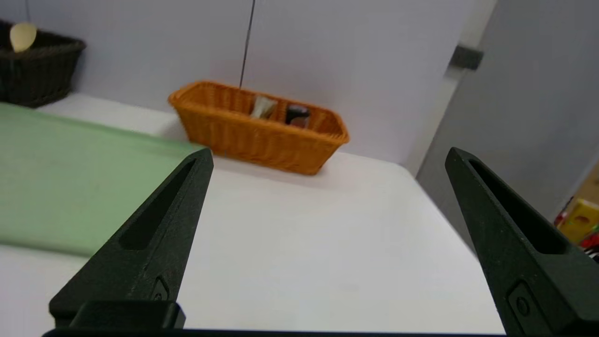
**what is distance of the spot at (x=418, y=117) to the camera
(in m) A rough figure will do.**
Somewhere near 0.66m.

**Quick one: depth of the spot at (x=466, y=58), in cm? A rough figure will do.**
About 65cm.

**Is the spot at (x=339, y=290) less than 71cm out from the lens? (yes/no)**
yes

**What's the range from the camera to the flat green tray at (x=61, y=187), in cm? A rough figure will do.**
The camera is 34cm from the flat green tray at (x=61, y=187).

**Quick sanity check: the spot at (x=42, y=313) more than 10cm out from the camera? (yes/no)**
yes

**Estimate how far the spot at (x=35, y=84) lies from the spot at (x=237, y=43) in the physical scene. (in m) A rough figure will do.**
It's about 0.34m.

